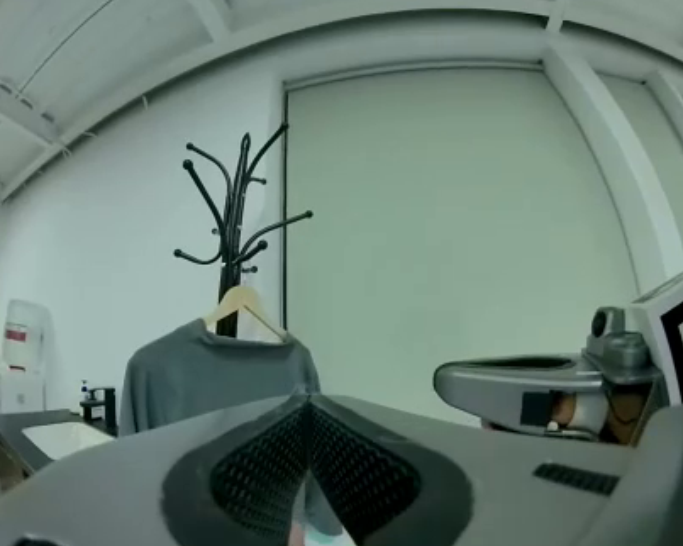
which one closer to camera, the rack located at (241, 204) or the surface at (505, 133)?
Answer:
rack located at (241, 204)
What distance is the surface at (372, 397) from the camera at in mm? Leave out the unit.
Answer:
909
Tell me the distance from the viewpoint to the surface at (129, 300). Answer in mm. Leave out the unit.
Answer:
974
Estimate the distance that separates the surface at (275, 161) and the rack located at (241, 204). Answer in mm. Leave out the unit.
Answer:
568
So is the surface at (346, 297) further from the camera than 400 millimeters, would you say? Write 1 for yes and 0 for no.
Answer:
1
What depth would a depth sensor at the camera report for the surface at (275, 161) in mm? Leave out the unit.
Answer:
1077
Is the gap between the camera and the surface at (116, 80) smaller than 3000 millimeters? Write 1 for yes and 0 for no.
Answer:
1
